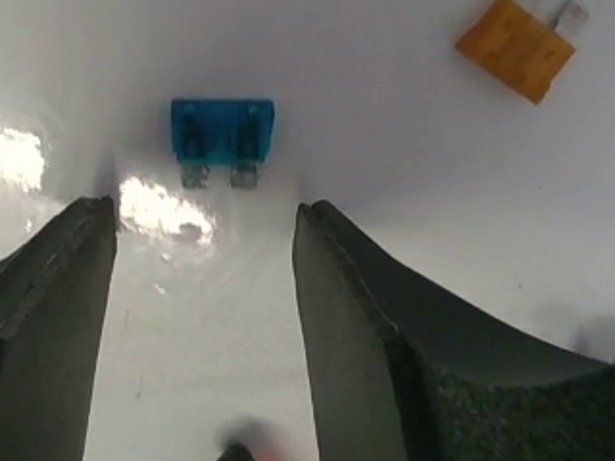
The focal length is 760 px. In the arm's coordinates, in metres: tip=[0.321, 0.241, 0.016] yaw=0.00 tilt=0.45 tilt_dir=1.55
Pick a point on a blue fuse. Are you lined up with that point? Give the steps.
Blue fuse: at (218, 133)
Spot straight below the gripper: (188, 205)
Gap right in the picture: about 0.006 m
Gap up in the picture: about 0.017 m
Picture right, in the arm's axes = (cos(yaw), sin(yaw)) = (cos(0.00), sin(0.00)) = (1.000, 0.000)
Picture up, in the arm's axes = (-sin(yaw), cos(yaw)) = (0.000, 1.000)
Move = gap right * picture right + gap up * picture up = 0.006 * (1.000, 0.000) + 0.017 * (0.000, 1.000) = (0.006, 0.017) m
New position = tip + move = (0.321, 0.241) + (0.006, 0.017) = (0.327, 0.258) m
Length of the move = sqrt(0.006^2 + 0.017^2) = 0.018 m
Lined up (within 0.02 m)? 0.018 < 0.02, so yes
